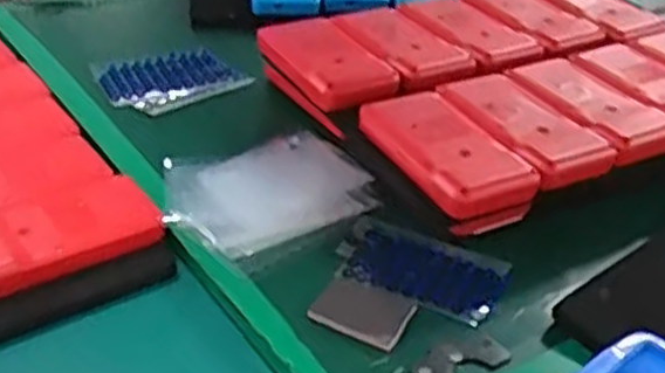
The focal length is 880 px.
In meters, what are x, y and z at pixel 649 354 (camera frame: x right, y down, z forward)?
(0.161, 0.086, 0.452)

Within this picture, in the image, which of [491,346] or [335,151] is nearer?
[491,346]

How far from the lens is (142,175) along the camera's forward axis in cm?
64.0

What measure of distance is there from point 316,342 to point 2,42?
41.7cm

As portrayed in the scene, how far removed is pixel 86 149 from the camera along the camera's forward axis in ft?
2.005

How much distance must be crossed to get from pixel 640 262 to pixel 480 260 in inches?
3.73

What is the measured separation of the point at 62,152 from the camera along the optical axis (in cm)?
60.2

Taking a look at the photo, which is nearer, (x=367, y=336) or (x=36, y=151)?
(x=367, y=336)

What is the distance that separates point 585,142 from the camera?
0.572m

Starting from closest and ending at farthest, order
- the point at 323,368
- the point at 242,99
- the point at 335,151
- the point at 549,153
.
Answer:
the point at 323,368, the point at 549,153, the point at 335,151, the point at 242,99

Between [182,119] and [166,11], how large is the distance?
0.200 m

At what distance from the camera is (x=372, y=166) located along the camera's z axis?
0.611 m

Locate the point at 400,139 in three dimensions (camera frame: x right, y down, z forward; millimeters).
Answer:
(43, -29, 559)

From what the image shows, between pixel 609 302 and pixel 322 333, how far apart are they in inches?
6.52

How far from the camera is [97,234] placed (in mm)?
549

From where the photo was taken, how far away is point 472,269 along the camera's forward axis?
538mm

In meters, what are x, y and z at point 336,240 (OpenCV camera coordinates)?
(0.003, 0.034, 0.551)

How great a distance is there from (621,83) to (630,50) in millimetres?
66

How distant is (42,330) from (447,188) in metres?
0.243

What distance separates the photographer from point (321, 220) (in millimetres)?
559

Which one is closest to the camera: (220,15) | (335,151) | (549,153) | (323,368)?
(323,368)

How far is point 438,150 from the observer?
1.800ft
